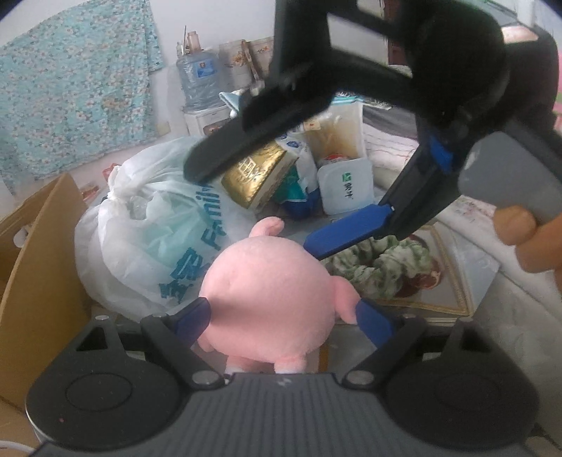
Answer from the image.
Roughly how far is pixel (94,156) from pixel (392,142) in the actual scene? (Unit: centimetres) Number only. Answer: 186.7
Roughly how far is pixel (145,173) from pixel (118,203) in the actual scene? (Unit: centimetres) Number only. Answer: 4.3
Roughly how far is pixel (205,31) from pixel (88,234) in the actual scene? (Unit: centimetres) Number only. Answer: 186.7
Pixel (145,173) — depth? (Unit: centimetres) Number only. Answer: 23.1
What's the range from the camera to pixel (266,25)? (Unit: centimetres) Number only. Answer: 150.6
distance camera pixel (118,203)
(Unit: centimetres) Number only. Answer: 20.8
